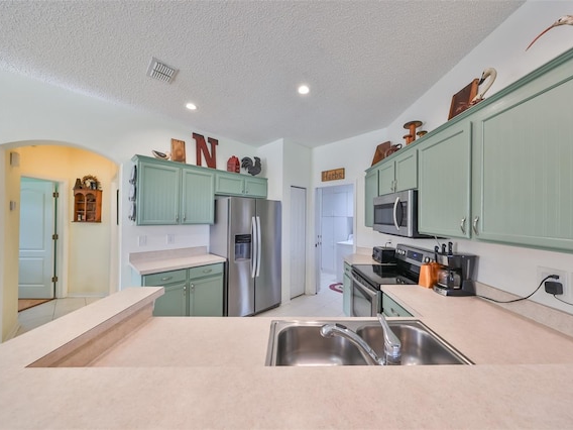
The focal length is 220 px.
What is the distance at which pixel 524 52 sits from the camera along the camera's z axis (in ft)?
4.24

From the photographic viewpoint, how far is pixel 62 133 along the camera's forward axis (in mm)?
2345

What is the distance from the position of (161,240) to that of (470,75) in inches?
146

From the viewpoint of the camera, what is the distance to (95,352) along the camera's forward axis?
88cm

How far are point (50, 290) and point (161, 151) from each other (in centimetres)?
316

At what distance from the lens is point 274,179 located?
3741 millimetres

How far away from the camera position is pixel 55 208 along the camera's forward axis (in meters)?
3.76

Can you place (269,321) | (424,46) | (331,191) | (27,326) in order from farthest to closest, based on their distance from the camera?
(331,191), (27,326), (424,46), (269,321)

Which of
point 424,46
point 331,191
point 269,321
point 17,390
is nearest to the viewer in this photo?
point 17,390

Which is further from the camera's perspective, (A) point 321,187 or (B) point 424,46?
(A) point 321,187

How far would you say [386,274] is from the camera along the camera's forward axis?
6.94ft

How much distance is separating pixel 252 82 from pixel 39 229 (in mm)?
4347

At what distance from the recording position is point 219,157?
11.6ft

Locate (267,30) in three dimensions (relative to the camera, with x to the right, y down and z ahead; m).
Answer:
(-0.13, -1.30, 1.53)

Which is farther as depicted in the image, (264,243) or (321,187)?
(321,187)

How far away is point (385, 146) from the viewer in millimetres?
2900

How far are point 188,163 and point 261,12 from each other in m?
2.27

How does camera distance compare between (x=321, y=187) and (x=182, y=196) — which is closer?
(x=182, y=196)

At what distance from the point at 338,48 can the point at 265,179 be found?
7.76ft

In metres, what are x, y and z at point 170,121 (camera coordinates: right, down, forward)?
(-1.58, -1.28, 3.01)

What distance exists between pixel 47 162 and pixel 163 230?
2472 millimetres

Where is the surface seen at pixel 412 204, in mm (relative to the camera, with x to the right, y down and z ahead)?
(1085, -89, 1821)

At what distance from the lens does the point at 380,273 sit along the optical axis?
214 centimetres
